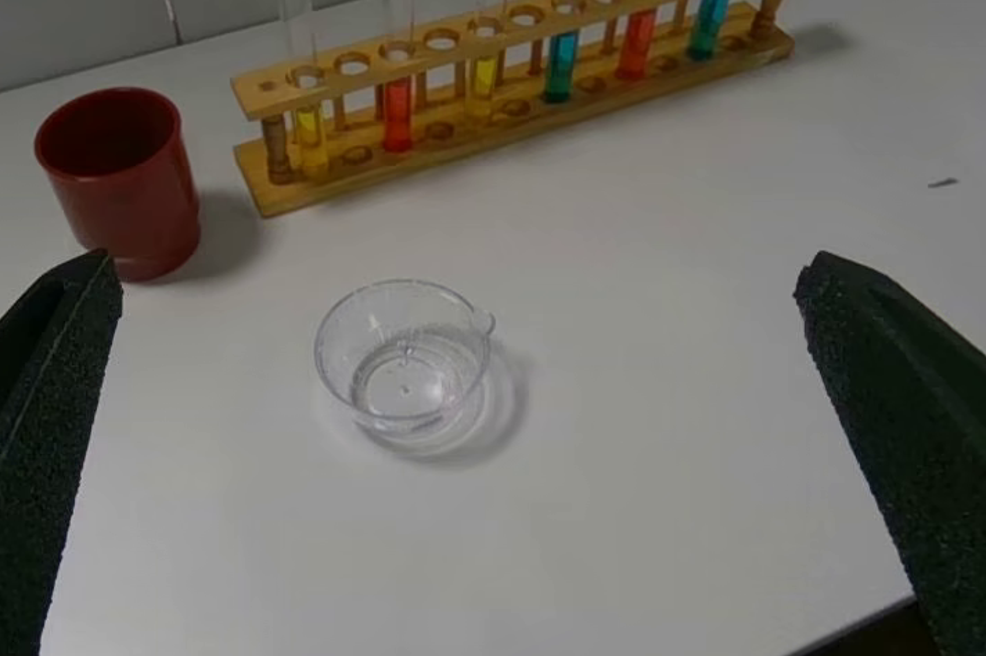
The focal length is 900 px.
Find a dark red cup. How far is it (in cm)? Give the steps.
Pixel: (110, 148)
Endpoints: (87, 94), (173, 269)
Size in the image = sqrt((173 - 87)^2 + (269 - 94)^2) = 195 px
Physical size: about 11.2 cm
Distance = focal length * physical size / size in the image = 900 * 11.2 / 195 = 51.7 cm
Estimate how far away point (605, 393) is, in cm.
46.9
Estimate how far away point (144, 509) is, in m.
0.441
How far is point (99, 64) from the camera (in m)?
0.696
